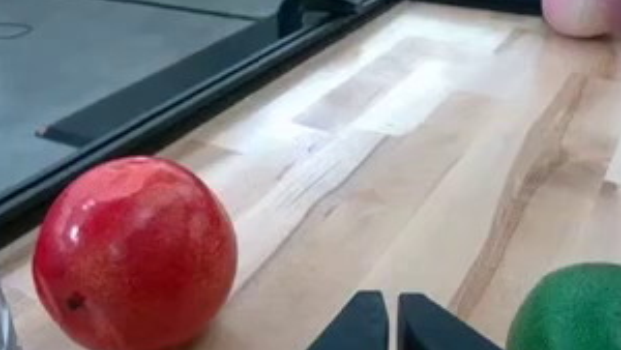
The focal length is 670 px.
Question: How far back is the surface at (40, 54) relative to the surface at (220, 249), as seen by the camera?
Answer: 3.06 m

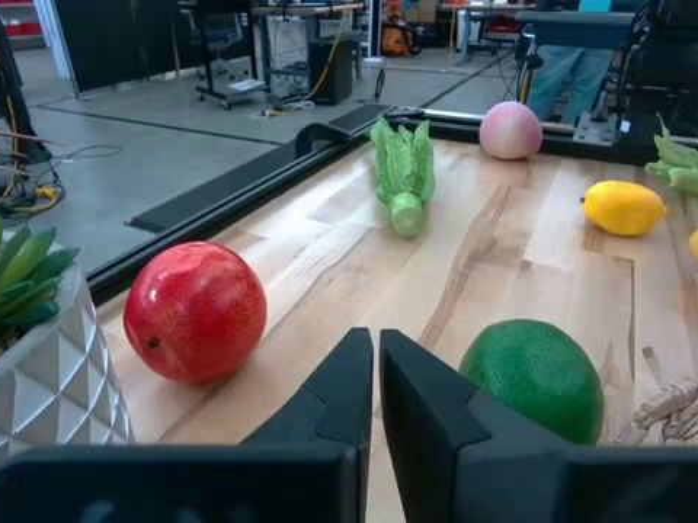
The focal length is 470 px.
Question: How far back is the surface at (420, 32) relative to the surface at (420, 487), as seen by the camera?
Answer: 5.21 m

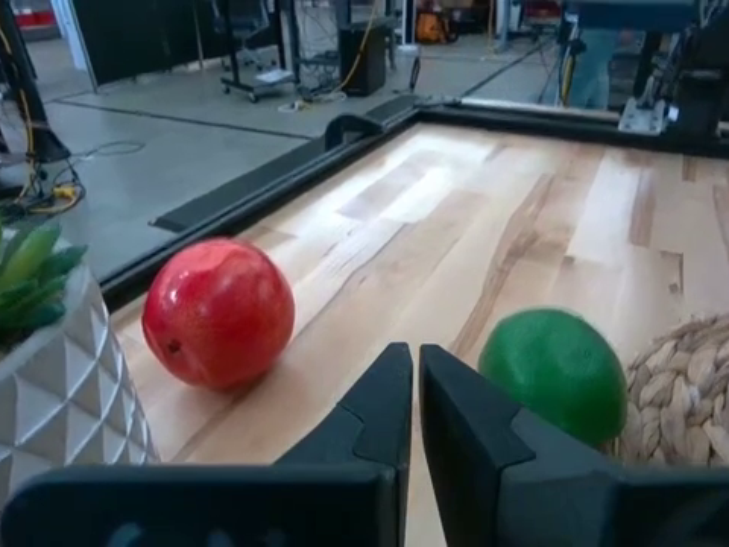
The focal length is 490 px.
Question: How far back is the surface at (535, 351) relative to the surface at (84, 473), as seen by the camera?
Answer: 0.18 m

